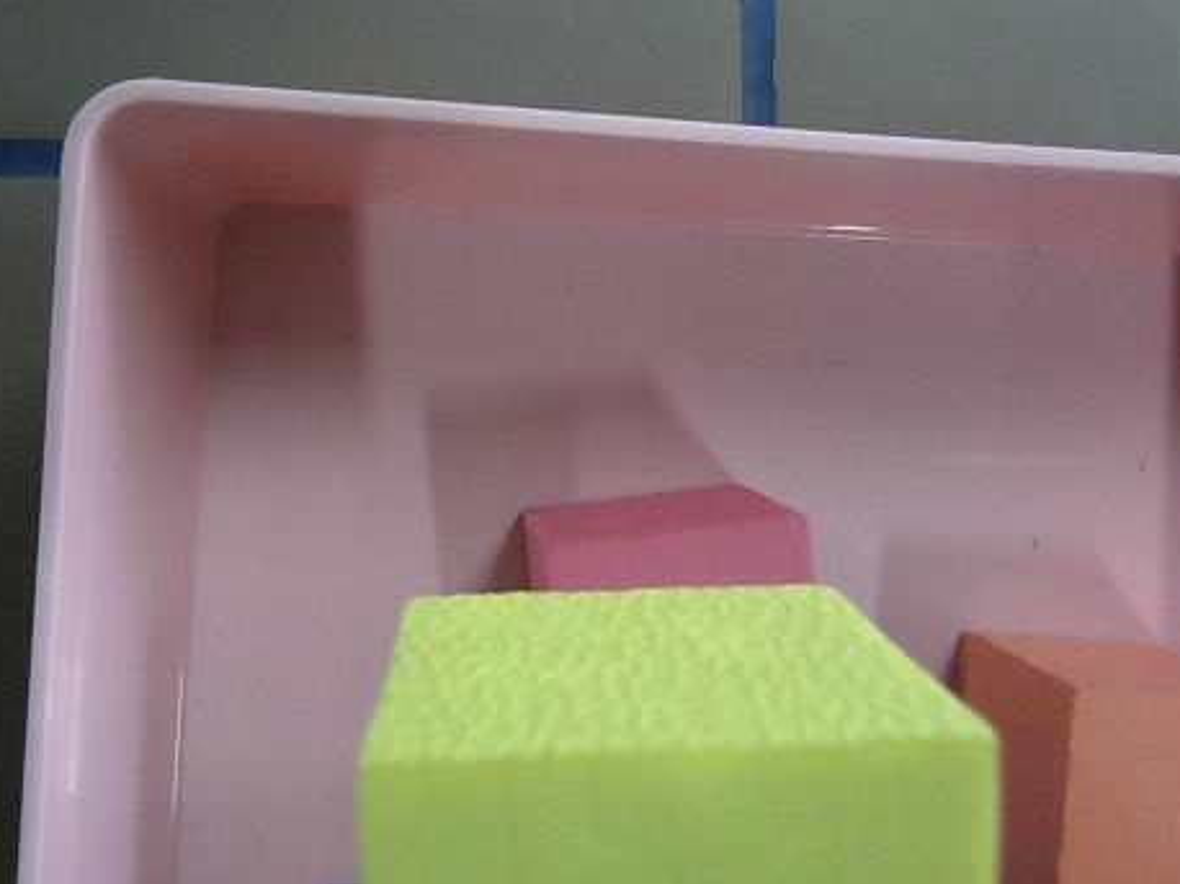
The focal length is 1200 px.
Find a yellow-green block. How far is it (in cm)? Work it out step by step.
Pixel: (681, 743)
Opposite edges: (367, 744), (995, 744)
Span in the image = 995 - 367 = 628 px
Real span ≈ 4.9 cm
Distance from the camera = focal length · real span / span in the image = 1200 · 4.9 / 628 = 9.4 cm
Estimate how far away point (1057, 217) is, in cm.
30.2
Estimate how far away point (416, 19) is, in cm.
32.9
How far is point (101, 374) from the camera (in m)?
0.231
